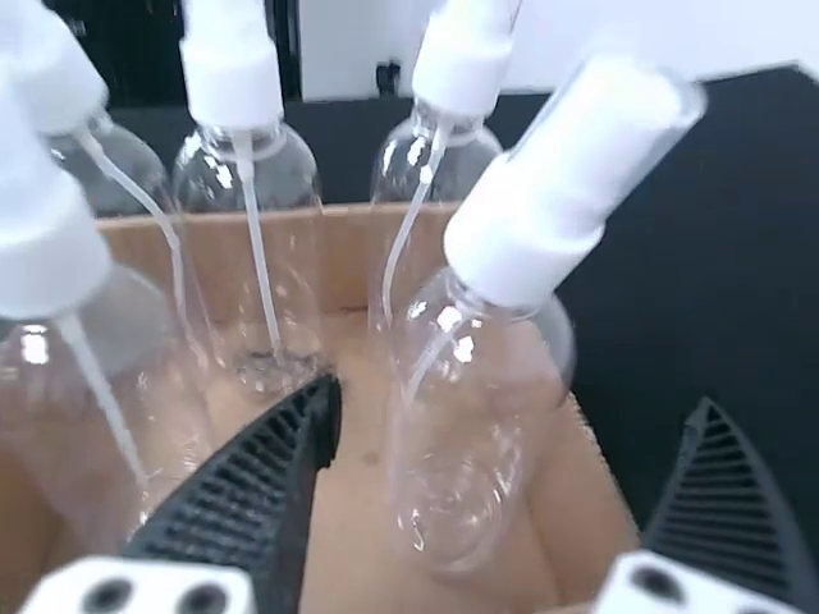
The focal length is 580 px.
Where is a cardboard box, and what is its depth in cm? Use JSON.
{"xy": [567, 536], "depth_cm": 17.2}
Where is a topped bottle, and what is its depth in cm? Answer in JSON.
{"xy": [246, 175], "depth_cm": 16.1}
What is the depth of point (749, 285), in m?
0.268
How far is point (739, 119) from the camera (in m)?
0.370
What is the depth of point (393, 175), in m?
0.179
